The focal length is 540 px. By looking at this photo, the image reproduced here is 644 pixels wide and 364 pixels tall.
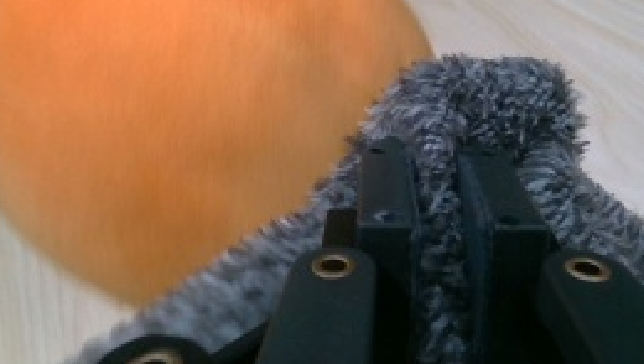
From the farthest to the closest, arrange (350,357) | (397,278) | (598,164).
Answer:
(598,164) → (397,278) → (350,357)

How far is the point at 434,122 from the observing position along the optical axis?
0.300 feet

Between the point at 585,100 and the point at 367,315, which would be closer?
the point at 367,315

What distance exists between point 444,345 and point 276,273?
27mm

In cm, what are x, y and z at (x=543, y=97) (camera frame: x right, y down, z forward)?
(3.9, -1.5, 9.2)

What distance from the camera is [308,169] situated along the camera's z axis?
0.119 metres

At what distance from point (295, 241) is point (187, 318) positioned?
19 millimetres

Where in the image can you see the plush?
[172,78]

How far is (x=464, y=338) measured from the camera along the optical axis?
80 millimetres

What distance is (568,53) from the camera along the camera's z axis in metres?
0.205

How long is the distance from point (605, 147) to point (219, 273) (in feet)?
0.475

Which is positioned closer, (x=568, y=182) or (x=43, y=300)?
(x=568, y=182)

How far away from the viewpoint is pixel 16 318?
0.647 feet

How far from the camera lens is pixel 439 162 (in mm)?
91

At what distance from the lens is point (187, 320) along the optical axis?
0.082m

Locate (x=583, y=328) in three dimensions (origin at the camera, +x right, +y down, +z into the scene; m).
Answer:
(0.027, 0.015, 0.055)

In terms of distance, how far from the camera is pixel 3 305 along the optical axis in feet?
0.661

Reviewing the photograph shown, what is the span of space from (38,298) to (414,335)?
0.545 feet
